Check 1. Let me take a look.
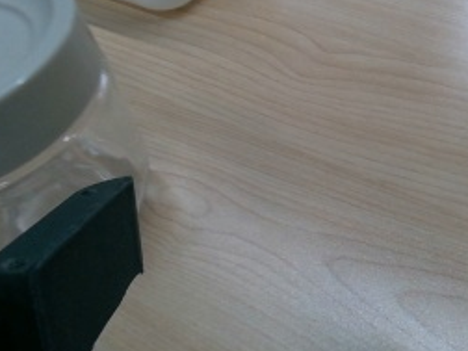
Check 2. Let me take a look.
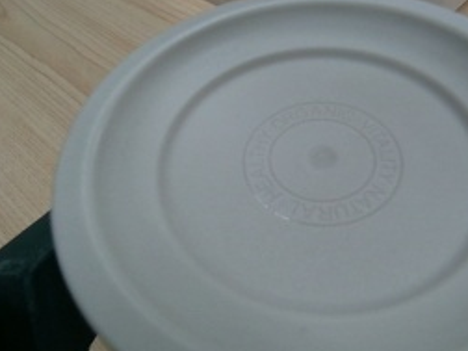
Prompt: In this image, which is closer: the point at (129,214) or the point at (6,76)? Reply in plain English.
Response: In this photo, of the point at (129,214) and the point at (6,76), the one closer to the camera is the point at (129,214).

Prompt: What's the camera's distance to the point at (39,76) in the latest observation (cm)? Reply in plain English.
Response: The camera is separated from the point at (39,76) in the latest observation by 22.3 centimetres.

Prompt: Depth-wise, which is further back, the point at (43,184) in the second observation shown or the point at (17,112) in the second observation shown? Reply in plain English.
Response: Between the point at (43,184) in the second observation shown and the point at (17,112) in the second observation shown, the one lying at greater depth is the point at (17,112) in the second observation shown.

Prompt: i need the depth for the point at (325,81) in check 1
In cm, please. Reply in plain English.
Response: The z-distance from the camera to the point at (325,81) in check 1 is 21.3 centimetres.

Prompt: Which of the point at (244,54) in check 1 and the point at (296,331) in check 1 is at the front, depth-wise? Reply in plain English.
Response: Looking at the point at (244,54) in check 1 and the point at (296,331) in check 1, what sits nearer the lens is the point at (296,331) in check 1.

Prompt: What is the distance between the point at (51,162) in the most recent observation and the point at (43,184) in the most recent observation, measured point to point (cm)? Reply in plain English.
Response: The point at (51,162) in the most recent observation and the point at (43,184) in the most recent observation are 1.2 centimetres apart.

